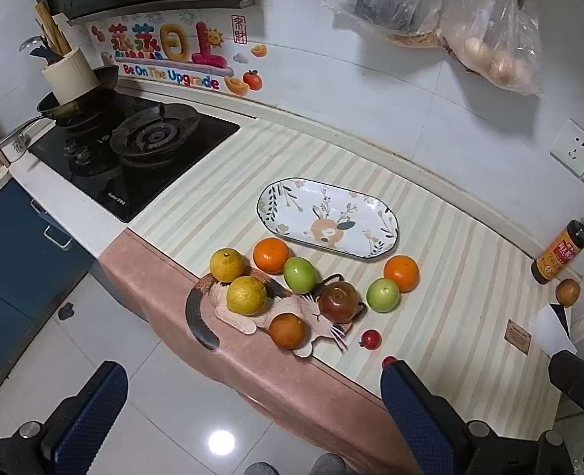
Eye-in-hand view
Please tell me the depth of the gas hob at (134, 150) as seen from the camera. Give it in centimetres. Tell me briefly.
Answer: From the viewpoint of this photo, the gas hob at (134, 150) is 71.5 cm away.
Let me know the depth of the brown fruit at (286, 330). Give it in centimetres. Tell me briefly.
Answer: The brown fruit at (286, 330) has a depth from the camera of 43.8 cm.
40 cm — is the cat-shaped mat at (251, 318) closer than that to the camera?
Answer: no
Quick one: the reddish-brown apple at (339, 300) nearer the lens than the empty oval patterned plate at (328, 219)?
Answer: yes
